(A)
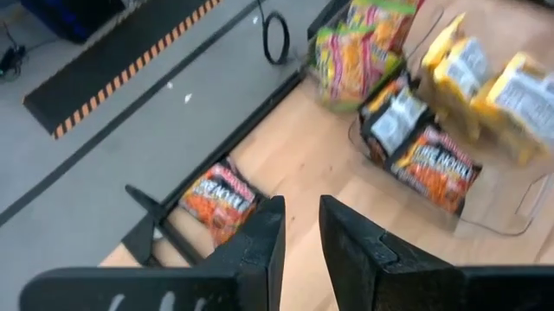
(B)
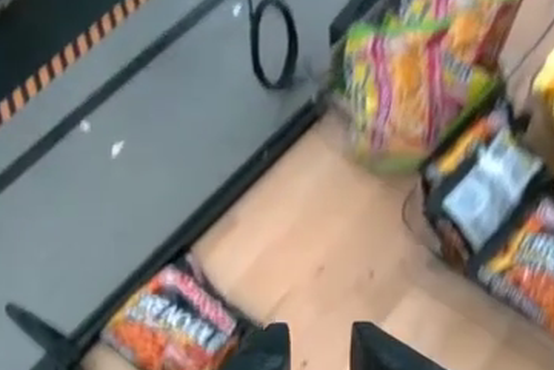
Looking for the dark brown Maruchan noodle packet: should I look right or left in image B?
right
